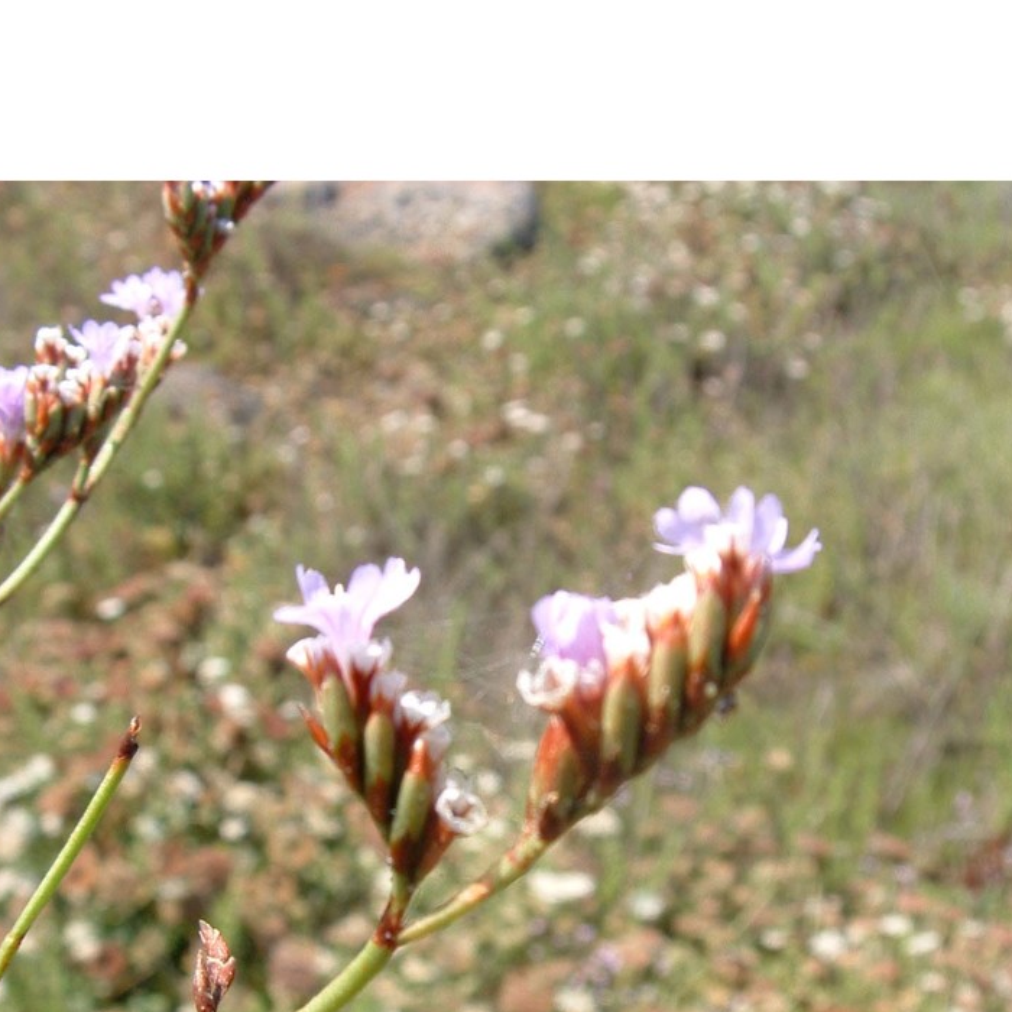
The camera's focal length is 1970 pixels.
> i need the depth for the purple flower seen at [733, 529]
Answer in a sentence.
It's roughly 10.0 cm from the lens.
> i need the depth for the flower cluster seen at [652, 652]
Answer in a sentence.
It's roughly 10.1 cm from the lens.
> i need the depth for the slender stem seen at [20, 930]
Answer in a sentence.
It's roughly 10.1 cm from the lens.
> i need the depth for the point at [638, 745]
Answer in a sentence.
It's roughly 10.1 cm from the lens.
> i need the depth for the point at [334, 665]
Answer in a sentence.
It's roughly 10.0 cm from the lens.
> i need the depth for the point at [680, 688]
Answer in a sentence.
It's roughly 10.0 cm from the lens.
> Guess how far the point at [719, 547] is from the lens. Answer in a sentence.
Its depth is about 10.1 cm.
